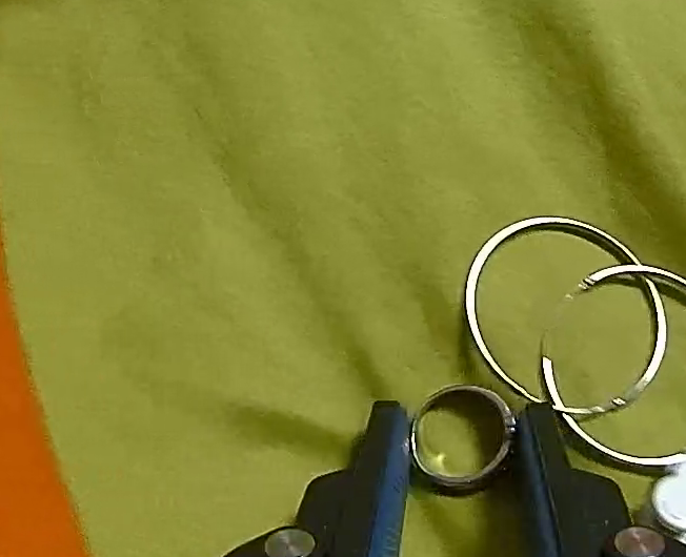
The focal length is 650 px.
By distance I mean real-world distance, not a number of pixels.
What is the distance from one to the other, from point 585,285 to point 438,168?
0.040 meters

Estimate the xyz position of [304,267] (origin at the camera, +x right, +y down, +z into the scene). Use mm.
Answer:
(-8, -2, 131)

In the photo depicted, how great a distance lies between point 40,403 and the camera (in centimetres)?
11.1

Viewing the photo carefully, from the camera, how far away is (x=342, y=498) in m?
0.095

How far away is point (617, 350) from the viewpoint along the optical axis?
0.404 ft

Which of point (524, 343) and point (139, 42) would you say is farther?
point (139, 42)

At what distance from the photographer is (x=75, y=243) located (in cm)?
12.8

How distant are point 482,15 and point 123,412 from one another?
122 mm

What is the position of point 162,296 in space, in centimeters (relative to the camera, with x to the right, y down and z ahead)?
(-3.6, 0.4, 12.4)

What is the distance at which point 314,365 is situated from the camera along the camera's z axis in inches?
4.83

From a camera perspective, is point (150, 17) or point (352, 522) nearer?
point (352, 522)

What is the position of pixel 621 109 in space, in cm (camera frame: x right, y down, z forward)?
(6.6, -4.1, 14.2)

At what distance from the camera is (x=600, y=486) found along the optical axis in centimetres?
8.1

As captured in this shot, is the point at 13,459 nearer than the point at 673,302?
Yes

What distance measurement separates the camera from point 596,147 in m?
0.140

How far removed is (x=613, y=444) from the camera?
114 millimetres

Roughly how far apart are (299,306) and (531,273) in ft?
0.158

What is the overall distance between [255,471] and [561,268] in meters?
0.074

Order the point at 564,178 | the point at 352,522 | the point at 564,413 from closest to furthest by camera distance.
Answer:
1. the point at 352,522
2. the point at 564,413
3. the point at 564,178

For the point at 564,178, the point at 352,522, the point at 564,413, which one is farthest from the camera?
the point at 564,178

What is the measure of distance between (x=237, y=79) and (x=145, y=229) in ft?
0.135

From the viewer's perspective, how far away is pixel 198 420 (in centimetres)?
11.3

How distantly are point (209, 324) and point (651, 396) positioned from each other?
8.8 centimetres
